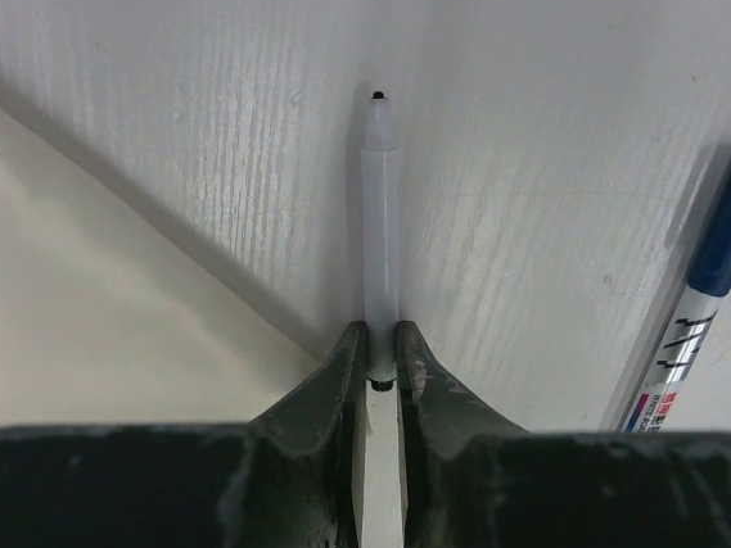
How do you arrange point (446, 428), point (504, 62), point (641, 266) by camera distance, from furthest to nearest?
1. point (641, 266)
2. point (504, 62)
3. point (446, 428)

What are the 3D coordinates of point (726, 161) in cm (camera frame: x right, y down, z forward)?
(9.9, -3.1, 13.1)

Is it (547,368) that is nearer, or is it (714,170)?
(714,170)

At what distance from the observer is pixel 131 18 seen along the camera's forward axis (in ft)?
0.386

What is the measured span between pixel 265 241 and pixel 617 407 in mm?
125

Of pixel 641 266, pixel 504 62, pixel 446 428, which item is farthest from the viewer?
pixel 641 266

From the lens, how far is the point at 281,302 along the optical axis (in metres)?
0.146

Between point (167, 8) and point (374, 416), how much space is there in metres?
0.126

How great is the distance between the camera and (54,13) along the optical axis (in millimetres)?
117

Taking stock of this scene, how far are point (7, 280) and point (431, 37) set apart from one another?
121 mm

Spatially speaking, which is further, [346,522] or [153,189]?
[153,189]

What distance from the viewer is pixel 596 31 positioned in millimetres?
119

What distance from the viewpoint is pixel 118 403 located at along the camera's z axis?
14.2cm

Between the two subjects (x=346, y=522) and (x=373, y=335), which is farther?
(x=373, y=335)

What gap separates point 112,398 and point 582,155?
0.144 m

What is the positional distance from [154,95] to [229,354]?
0.224 feet

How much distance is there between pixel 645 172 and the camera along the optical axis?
13.2 cm

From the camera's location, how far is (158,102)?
125 millimetres

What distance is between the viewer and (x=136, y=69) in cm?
12.2

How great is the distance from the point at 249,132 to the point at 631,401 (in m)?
0.144

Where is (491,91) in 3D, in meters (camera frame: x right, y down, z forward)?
(0.032, -0.046, 0.124)

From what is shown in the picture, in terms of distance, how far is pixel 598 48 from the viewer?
0.120 meters

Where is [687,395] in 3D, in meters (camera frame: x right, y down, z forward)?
(0.107, 0.040, 0.160)
